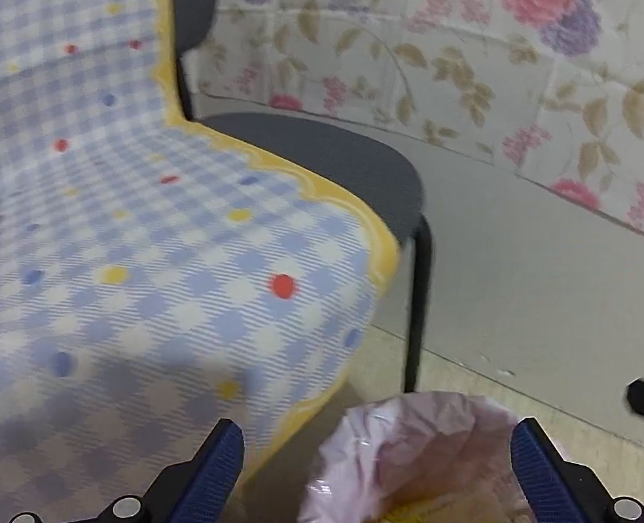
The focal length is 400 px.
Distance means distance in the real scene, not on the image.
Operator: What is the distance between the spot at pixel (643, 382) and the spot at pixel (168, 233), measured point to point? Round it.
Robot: 11 inches
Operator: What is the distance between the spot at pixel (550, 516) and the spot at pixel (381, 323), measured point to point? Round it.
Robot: 30 inches
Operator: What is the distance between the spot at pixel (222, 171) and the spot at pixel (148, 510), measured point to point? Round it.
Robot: 11 inches
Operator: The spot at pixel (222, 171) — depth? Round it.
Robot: 13 inches
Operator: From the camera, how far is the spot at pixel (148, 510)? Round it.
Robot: 3 inches
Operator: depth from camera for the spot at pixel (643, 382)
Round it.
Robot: 6 inches
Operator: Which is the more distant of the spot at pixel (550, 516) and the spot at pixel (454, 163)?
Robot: The spot at pixel (454, 163)
